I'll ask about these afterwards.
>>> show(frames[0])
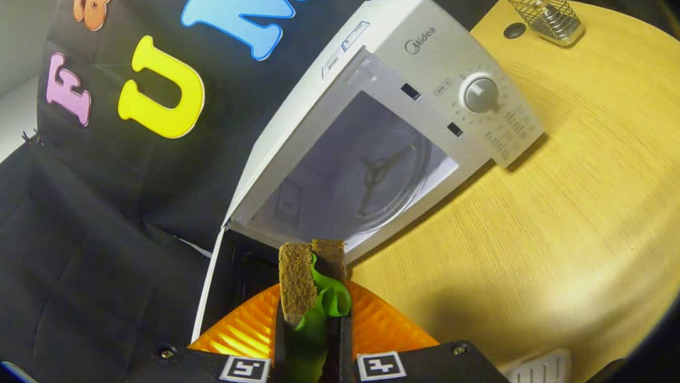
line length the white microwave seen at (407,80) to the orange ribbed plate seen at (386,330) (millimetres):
208
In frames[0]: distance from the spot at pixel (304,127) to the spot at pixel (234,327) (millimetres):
209
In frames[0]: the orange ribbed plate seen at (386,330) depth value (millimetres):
93
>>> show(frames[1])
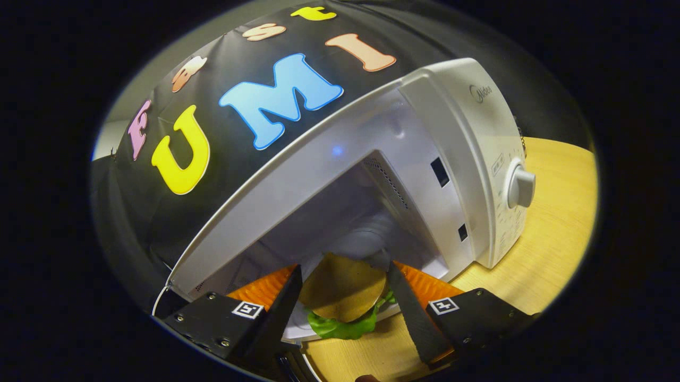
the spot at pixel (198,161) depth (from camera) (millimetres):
420
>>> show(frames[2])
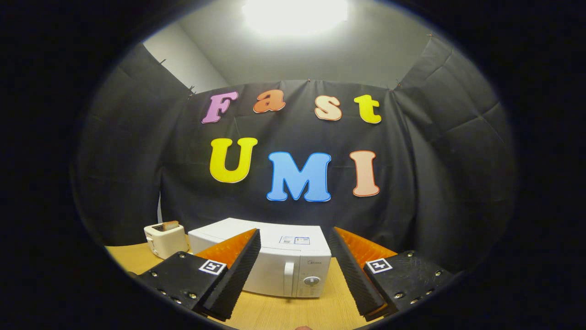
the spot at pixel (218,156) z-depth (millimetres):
813
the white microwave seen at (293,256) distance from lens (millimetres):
277
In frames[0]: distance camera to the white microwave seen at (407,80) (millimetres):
212
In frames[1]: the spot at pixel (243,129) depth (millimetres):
437
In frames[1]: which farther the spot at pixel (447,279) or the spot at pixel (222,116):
spot at pixel (222,116)
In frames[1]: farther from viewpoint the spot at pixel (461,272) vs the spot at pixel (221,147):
spot at pixel (221,147)
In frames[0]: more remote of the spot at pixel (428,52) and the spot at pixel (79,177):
spot at pixel (79,177)
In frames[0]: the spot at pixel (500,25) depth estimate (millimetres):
413
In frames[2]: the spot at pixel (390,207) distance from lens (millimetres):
688
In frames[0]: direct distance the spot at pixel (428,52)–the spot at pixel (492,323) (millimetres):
303
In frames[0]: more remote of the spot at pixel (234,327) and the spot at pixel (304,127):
spot at pixel (304,127)
